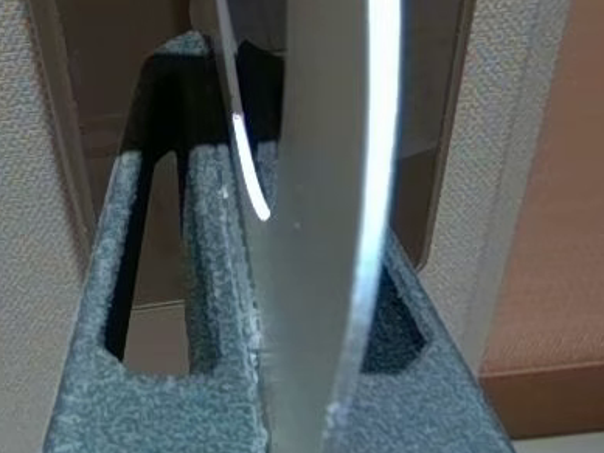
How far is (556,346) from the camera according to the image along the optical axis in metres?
0.62

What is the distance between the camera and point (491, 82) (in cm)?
22.0

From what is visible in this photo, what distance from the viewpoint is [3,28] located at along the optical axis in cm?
17.3

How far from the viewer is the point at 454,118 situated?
0.739 ft

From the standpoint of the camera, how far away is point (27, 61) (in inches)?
7.10

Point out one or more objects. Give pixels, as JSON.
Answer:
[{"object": "flat grey sign", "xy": [323, 50]}]

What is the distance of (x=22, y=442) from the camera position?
0.897 ft

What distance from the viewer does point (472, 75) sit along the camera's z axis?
0.22 metres

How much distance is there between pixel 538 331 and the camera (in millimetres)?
628
